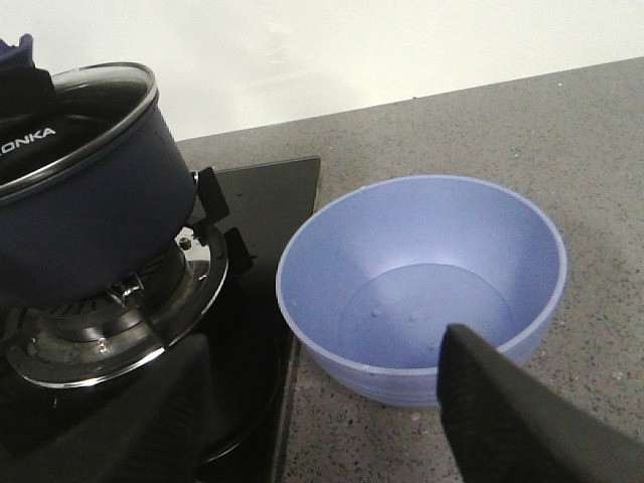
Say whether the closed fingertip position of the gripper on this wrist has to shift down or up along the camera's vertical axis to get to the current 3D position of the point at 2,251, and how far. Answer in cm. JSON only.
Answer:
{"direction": "up", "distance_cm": 2.1}

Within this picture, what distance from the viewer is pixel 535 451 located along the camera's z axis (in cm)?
6.9

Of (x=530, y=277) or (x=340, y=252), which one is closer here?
(x=530, y=277)

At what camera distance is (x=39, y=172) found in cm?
25.4

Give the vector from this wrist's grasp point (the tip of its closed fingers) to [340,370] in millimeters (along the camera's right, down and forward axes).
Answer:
(6, 33, 113)

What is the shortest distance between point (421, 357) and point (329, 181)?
22.5cm

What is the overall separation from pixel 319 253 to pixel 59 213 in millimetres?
146

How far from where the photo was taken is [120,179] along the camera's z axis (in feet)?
0.928

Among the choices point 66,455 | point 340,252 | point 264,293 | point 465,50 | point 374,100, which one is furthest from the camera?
point 374,100

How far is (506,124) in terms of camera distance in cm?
47.2

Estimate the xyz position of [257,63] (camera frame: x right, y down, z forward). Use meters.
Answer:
(-0.077, -0.186, 0.551)

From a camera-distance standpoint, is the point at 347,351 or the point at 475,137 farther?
the point at 475,137

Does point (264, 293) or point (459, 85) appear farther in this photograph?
point (459, 85)

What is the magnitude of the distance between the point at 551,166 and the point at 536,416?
1.227 feet

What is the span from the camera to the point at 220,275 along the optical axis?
37.8cm

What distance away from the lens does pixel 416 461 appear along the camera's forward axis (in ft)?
0.816

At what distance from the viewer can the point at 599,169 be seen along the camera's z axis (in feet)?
1.281

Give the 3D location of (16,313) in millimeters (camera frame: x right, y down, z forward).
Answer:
(-242, 64, 389)

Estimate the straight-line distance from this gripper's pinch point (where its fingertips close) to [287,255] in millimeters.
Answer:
170

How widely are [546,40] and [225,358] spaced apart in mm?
462

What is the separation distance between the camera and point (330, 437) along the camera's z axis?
269 millimetres

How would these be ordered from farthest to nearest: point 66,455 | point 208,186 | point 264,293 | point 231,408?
point 208,186
point 264,293
point 231,408
point 66,455

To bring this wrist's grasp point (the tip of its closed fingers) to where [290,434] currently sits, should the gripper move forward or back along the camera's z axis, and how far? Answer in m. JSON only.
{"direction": "forward", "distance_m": 0.158}

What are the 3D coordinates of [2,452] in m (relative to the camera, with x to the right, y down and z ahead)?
(-0.201, 0.137, 0.307)

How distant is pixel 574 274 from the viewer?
0.317 metres

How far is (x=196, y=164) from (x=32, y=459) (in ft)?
1.673

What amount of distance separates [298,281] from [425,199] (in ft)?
0.319
